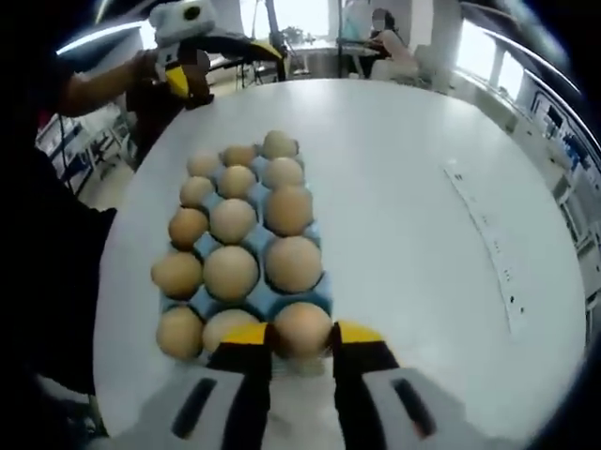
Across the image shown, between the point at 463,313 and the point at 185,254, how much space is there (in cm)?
26.3

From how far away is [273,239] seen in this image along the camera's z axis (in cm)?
15.1

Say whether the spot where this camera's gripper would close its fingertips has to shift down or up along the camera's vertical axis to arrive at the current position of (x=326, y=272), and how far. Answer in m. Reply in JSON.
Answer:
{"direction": "up", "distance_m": 0.025}

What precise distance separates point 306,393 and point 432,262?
165 mm

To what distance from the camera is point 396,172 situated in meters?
0.233

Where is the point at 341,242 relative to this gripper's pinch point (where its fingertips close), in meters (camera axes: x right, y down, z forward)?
(0.025, -0.045, 0.056)

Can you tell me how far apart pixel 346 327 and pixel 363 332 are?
1.0cm

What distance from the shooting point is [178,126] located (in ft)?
1.277

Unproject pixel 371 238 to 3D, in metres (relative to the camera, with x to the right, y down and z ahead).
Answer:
(0.066, 0.007, 0.184)

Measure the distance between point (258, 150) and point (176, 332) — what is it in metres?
0.210

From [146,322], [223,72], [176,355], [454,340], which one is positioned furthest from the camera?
[223,72]

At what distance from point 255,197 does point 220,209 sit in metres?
0.036

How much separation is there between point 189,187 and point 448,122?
1.848ft

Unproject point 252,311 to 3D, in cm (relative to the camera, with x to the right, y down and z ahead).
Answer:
(-3.5, 5.6, 12.6)

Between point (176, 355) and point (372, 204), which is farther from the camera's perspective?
point (372, 204)

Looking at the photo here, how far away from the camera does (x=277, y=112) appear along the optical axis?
34.9cm

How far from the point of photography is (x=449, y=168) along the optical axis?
242 millimetres

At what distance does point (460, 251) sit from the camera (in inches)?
6.62

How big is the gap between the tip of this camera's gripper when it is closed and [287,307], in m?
0.027

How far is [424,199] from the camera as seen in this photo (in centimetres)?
20.8

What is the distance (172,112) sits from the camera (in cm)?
43.4

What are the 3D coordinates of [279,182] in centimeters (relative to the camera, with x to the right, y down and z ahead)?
(-2.1, -4.4, 17.3)

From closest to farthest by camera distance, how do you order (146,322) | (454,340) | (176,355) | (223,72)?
(176,355)
(454,340)
(146,322)
(223,72)

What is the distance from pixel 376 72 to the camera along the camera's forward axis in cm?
136.9

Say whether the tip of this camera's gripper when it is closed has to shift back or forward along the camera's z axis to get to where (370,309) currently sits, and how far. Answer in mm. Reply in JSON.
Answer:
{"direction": "forward", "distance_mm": 20}

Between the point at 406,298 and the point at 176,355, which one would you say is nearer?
the point at 176,355
